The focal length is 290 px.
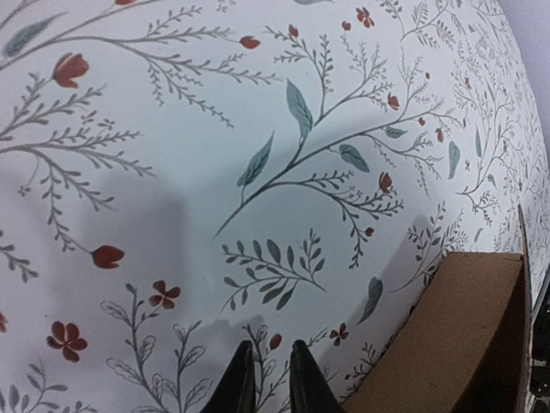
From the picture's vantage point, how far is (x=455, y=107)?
0.21 meters

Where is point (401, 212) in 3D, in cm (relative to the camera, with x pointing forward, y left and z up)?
(16.5, -7.8, -0.6)

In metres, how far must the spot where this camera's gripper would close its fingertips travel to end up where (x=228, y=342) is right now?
0.03

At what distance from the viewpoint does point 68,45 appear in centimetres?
8.7

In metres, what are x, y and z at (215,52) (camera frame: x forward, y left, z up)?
(0.116, 0.025, 0.065)

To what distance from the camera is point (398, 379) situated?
13.3 cm

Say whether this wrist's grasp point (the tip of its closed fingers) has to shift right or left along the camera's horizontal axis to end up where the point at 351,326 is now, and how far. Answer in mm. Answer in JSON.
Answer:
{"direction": "right", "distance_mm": 43}

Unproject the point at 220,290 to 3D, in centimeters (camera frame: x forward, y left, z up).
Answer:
(11.5, 2.1, -3.6)

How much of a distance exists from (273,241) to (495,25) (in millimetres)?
492

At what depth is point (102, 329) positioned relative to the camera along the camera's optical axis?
93 millimetres

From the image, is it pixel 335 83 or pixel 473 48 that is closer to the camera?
pixel 335 83

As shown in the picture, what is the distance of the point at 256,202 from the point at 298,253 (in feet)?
0.10

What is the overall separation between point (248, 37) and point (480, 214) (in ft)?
0.79

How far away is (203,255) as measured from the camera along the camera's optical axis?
112mm

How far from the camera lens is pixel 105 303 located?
9.4 cm

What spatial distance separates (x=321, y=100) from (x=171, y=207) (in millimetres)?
89

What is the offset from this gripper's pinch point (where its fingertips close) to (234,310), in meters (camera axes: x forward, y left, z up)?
(0.025, 0.016, 0.007)

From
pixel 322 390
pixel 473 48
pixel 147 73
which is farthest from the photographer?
pixel 473 48

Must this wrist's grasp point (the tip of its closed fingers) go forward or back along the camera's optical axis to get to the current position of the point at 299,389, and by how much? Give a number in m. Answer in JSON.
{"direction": "back", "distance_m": 0.025}

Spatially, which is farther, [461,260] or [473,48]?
[473,48]

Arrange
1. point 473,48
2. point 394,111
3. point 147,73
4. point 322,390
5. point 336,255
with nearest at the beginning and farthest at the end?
1. point 322,390
2. point 147,73
3. point 336,255
4. point 394,111
5. point 473,48

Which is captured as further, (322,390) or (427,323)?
(427,323)

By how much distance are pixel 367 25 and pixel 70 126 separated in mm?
177

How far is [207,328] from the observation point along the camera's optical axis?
112 mm

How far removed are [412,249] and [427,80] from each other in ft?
0.41

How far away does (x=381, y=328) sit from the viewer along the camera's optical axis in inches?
6.20

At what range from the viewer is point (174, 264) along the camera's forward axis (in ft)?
0.35
